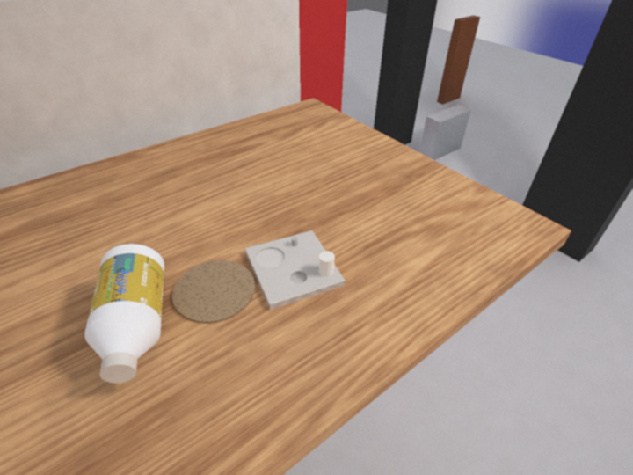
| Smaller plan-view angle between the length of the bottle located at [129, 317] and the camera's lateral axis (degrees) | 76 |
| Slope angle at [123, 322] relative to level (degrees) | 40 |
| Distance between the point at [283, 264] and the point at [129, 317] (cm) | 19.3 |
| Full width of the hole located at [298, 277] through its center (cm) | 2.2 |
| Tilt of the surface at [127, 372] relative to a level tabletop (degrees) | 90 |
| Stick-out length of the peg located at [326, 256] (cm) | 2.6 |
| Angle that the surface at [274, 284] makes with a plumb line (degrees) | 90 |
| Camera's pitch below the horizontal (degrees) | 41 |
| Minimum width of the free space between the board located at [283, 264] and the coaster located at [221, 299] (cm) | 0.4 |
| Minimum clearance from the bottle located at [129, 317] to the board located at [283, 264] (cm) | 10.4 |
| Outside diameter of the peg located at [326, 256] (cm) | 1.9 |
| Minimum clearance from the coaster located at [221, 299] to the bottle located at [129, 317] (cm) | 1.5 |
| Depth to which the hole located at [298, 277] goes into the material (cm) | 0.6 |
